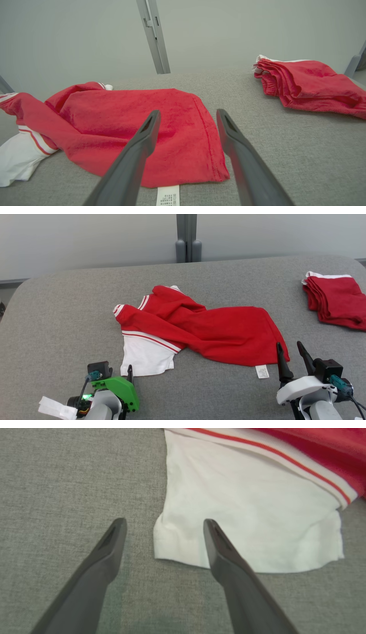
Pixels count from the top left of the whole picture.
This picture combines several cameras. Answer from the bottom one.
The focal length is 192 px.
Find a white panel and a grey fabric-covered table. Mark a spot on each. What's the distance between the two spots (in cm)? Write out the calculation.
White panel: at (245, 508), depth ≈ 12.7 cm
Grey fabric-covered table: at (6, 496), depth ≈ 12.2 cm
Difference across the image ≈ 15.8 cm
Depth difference = 12.7 - 12.2 = 0.5 cm
Straight-line distance = √(difference across the image² + depth difference²) = √(15.8² + 0.5²) = 15.8 cm
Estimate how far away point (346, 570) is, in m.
0.123
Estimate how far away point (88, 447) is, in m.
0.144
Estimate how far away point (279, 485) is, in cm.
13.4
